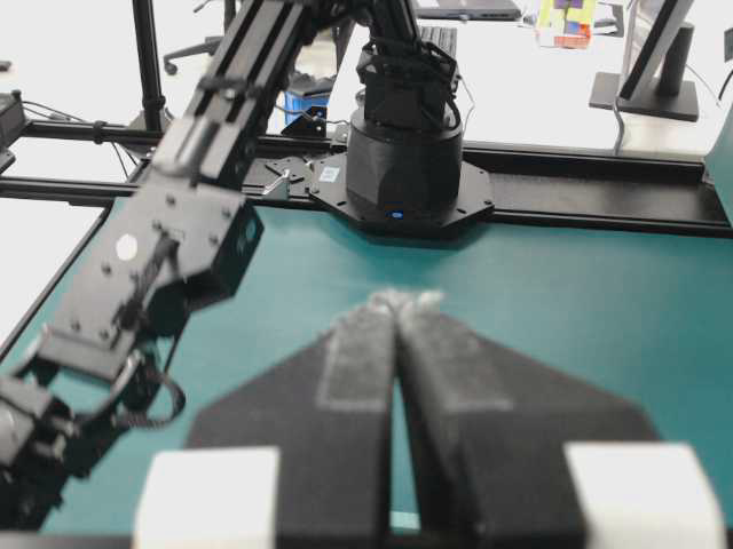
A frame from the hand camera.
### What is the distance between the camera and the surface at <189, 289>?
Approximately 31.9 cm.

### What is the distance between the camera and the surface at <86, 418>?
Approximately 28.8 cm.

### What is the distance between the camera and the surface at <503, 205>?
Approximately 80.8 cm.

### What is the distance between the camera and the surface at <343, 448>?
Approximately 6.1 cm.

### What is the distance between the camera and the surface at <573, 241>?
Approximately 76.9 cm.

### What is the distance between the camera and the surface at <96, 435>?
Approximately 29.1 cm.

